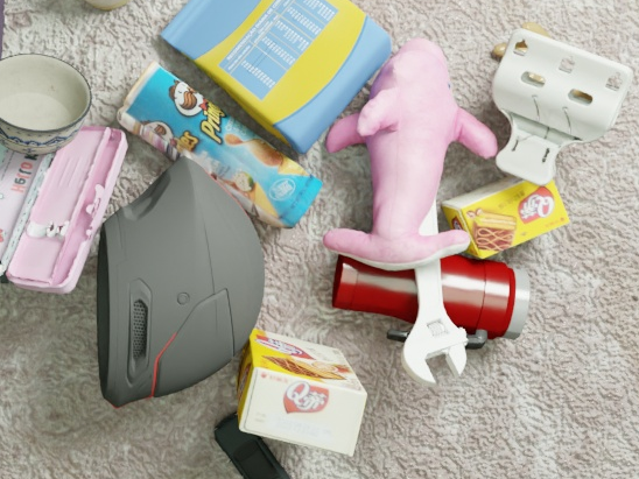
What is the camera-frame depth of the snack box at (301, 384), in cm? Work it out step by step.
Opposite edges: (237, 377), (365, 409)
Actual size across the line of sight ≈ 13.2 cm
Apparent size = √((365 - 237)² + (409 - 377)²) = 132 px
Focal length ≈ 1070 px
Depth = focal length · actual size / apparent size = 1070 · 13.2 / 132 = 107.0 cm
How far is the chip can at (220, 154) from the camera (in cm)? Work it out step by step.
Opposite edges: (131, 87), (307, 211)
Actual size across the line of sight ≈ 23.3 cm
Apparent size = √((307 - 131)² + (211 - 87)²) = 215 px
Depth = focal length · actual size / apparent size = 1070 · 23.3 / 215 = 116.0 cm
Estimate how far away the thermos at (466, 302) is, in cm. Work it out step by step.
Opposite edges: (334, 274), (527, 306)
Actual size across the line of sight ≈ 21.0 cm
Apparent size = √((527 - 334)² + (306 - 274)²) = 196 px
Depth = focal length · actual size / apparent size = 1070 · 21.0 / 196 = 114.6 cm
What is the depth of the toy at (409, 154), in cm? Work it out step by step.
Opposite edges: (412, 38), (412, 268)
Actual size across the line of sight ≈ 24.0 cm
Apparent size = 268 - 38 = 230 px
Depth = focal length · actual size / apparent size = 1070 · 24.0 / 230 = 111.7 cm
